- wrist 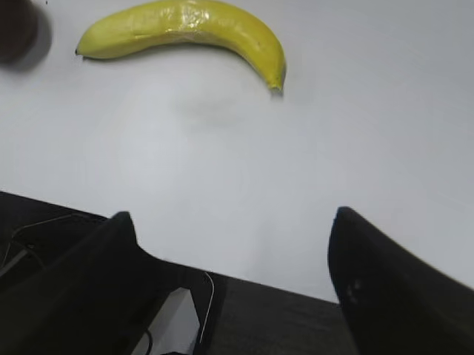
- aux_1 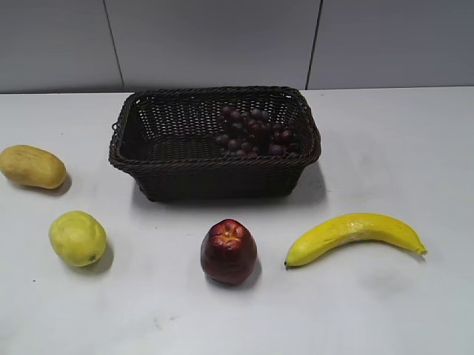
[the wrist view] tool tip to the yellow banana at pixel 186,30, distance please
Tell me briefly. 22.0 cm away.
